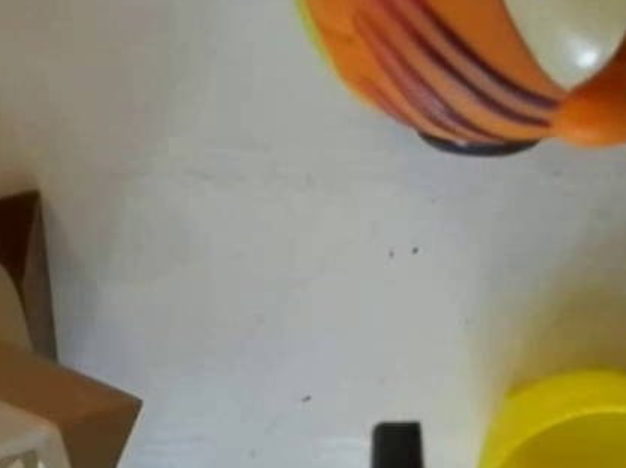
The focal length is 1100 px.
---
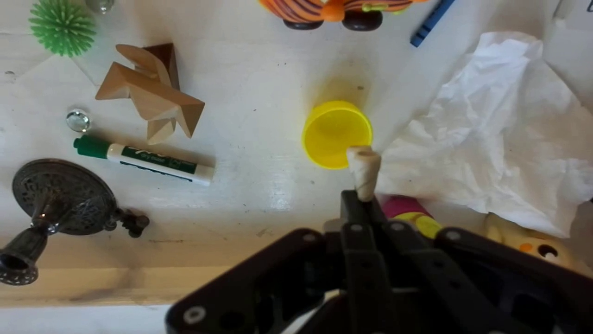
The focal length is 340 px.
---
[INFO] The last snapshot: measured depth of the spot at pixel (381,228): 133 mm
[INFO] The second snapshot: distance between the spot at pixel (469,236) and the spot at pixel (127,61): 272 mm
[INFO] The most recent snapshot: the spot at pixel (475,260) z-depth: 111 mm
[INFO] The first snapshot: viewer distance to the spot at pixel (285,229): 264 mm
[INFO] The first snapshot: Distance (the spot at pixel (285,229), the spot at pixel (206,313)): 30 mm
